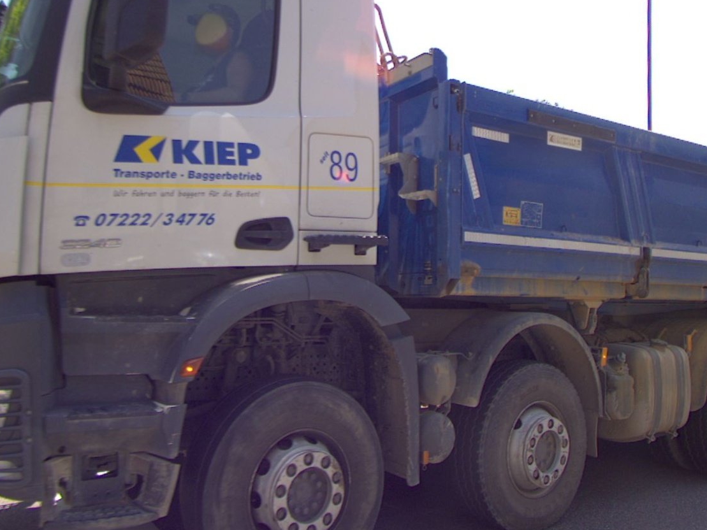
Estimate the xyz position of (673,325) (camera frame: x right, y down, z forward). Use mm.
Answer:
(2920, 541, 5922)

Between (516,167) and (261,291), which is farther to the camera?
(516,167)

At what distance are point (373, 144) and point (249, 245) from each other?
90cm

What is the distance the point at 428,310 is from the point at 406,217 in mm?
513

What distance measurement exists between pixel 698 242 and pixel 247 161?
13.0 ft

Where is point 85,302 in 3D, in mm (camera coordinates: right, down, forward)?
(-1449, 191, 3305)

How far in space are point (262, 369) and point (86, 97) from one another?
5.49ft

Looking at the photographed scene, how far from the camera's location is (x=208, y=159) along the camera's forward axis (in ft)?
9.43

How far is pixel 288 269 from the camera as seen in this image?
3.10m

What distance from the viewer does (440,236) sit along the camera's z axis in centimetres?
424

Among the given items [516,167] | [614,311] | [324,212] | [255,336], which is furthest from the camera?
[614,311]

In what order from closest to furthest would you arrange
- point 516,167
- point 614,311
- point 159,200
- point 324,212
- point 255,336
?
point 159,200, point 255,336, point 324,212, point 516,167, point 614,311

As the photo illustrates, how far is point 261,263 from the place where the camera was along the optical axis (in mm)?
3026

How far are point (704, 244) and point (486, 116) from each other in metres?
2.44

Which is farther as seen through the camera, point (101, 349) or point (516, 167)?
point (516, 167)

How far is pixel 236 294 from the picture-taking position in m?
3.12

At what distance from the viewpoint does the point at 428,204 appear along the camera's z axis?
362 centimetres

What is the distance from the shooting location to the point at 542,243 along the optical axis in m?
4.02

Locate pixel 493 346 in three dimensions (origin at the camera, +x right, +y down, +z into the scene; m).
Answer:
(0.93, 0.53, 4.26)

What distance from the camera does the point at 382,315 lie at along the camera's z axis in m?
3.96

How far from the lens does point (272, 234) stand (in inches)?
120

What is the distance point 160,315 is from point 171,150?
72cm
